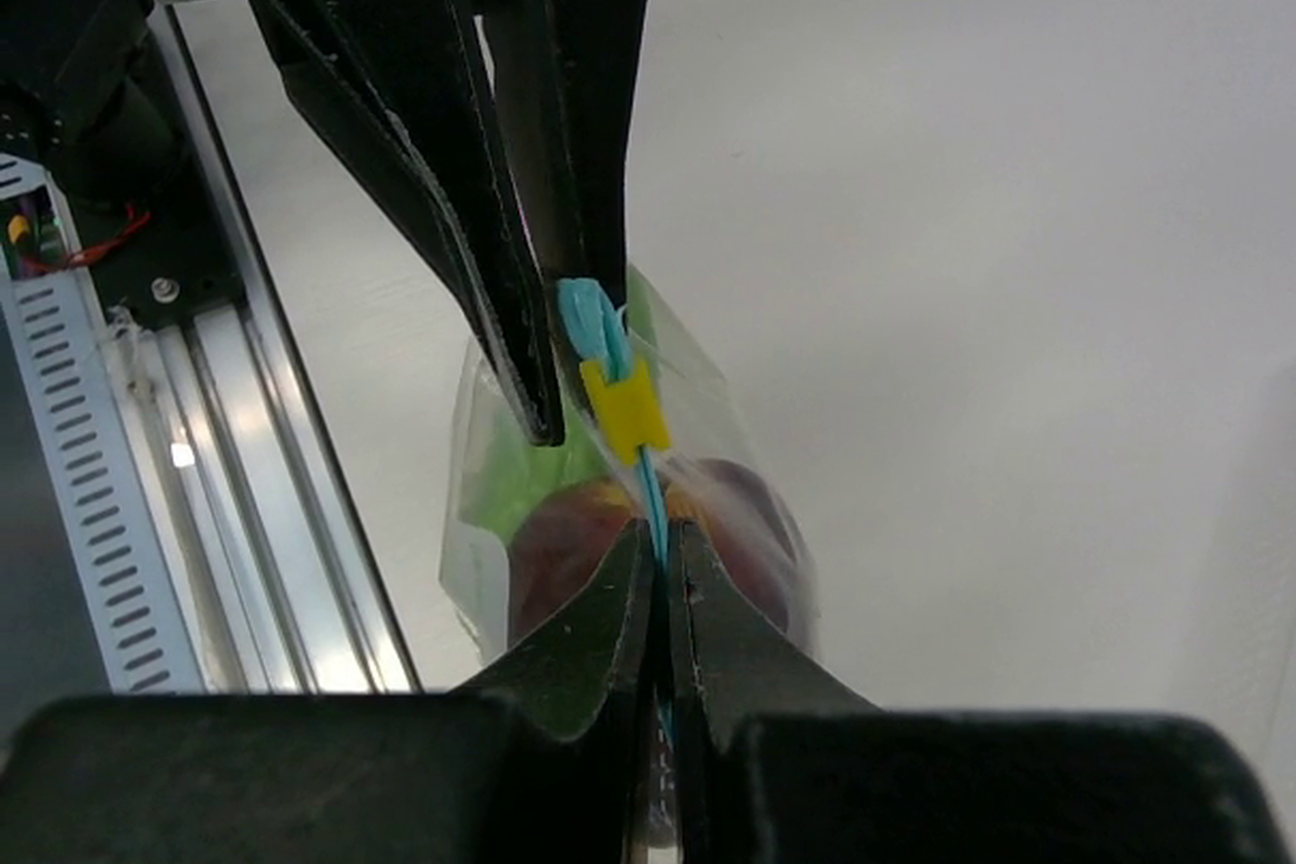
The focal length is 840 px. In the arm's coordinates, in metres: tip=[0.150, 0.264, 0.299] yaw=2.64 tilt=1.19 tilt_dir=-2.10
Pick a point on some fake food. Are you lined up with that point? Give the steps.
Fake food: at (569, 537)
Where the gripper would land, going straight down: (663, 533)
Error right in the picture ≈ -0.017 m
Error up in the picture ≈ 0.002 m
Picture right, in the arm's axes = (cos(yaw), sin(yaw)) = (cos(2.64), sin(2.64)) = (-0.877, 0.481)
Picture up, in the arm's axes = (-sin(yaw), cos(yaw)) = (-0.481, -0.877)
Move = error right * picture right + error up * picture up = -0.017 * (-0.877, 0.481) + 0.002 * (-0.481, -0.877) = (0.014, -0.010) m
New position = tip + move = (0.150, 0.264) + (0.014, -0.010) = (0.164, 0.254) m
Distance to move = sqrt(0.014^2 + (-0.010)^2) = 0.017 m
Lined up (within 0.02 m)? 0.017 < 0.02, so yes
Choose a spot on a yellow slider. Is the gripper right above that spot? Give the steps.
Yellow slider: at (627, 413)
Where the gripper would land, going straight down: (663, 533)
Error right in the picture ≈ -0.008 m
Error up in the picture ≈ 0.012 m
Picture right, in the arm's axes = (cos(yaw), sin(yaw)) = (cos(2.64), sin(2.64)) = (-0.877, 0.481)
Picture up, in the arm's axes = (-sin(yaw), cos(yaw)) = (-0.481, -0.877)
Move = error right * picture right + error up * picture up = -0.008 * (-0.877, 0.481) + 0.012 * (-0.481, -0.877) = (0.001, -0.014) m
New position = tip + move = (0.150, 0.264) + (0.001, -0.014) = (0.151, 0.250) m
Distance to move = sqrt(0.001^2 + (-0.014)^2) = 0.014 m
Lined up (within 0.02 m)? 0.014 < 0.02, so yes
